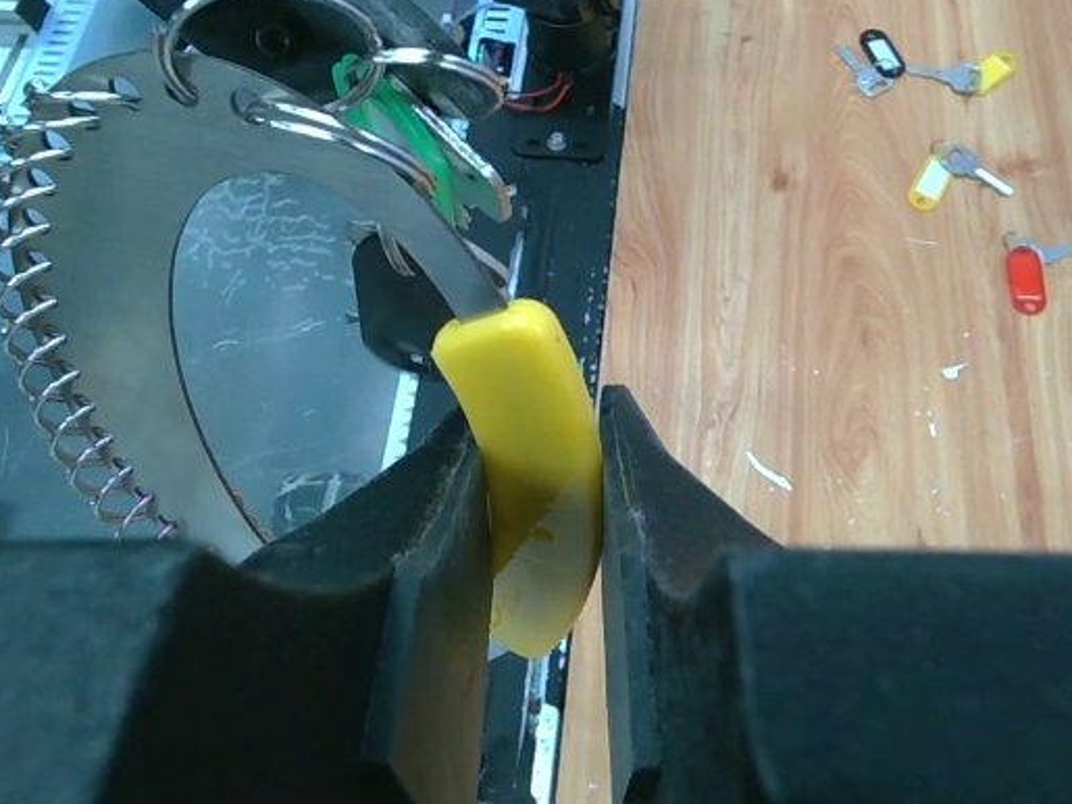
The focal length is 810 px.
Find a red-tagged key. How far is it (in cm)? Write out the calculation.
Location: (1025, 261)
Edge pixels: (1023, 249), (1030, 314)
Size in pixels = sqrt((1030 - 1023)**2 + (314 - 249)**2) = 65 px
Physical size ~ 4.5 cm
Depth = focal length * physical size / size in pixels = 810 * 4.5 / 65 = 56.1 cm
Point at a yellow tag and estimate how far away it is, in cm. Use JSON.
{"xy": [933, 180], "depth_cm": 57.3}
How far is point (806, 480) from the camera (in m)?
0.497
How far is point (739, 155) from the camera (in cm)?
59.3
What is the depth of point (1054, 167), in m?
0.572
